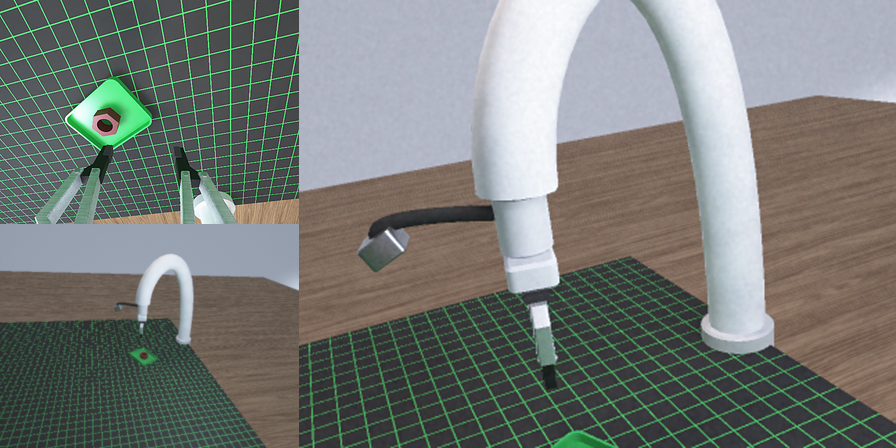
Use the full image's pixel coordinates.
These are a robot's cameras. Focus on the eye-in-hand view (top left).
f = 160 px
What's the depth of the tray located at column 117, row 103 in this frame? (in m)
0.245 meters
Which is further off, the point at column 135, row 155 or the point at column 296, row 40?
the point at column 135, row 155
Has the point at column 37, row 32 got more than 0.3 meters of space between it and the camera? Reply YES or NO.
NO
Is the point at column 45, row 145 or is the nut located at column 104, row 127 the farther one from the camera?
the point at column 45, row 145
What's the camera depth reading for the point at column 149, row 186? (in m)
0.345 meters
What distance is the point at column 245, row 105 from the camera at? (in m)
0.243 meters
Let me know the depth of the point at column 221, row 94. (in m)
0.235 meters
